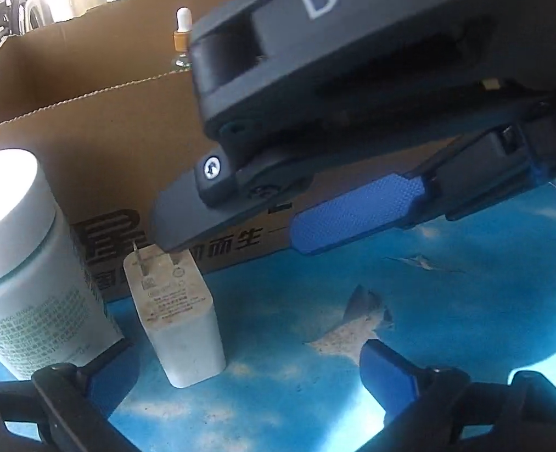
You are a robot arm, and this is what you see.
For the point at column 62, row 26 and the point at column 198, row 140, which is farther from the camera?
the point at column 62, row 26
How far is the point at column 123, row 50 from me, looking through this camera?
32.8 centimetres
Estimate how far from the lens the point at column 62, row 311 is.
12.5 centimetres
is the point at column 361, row 329 closer than 10 centimetres to the camera
no
Find the real distance, not the image one, between the point at column 33, row 198 and the point at column 198, row 140.
8.3 centimetres
Depth estimate for the point at column 33, row 198, please.
10.6 centimetres
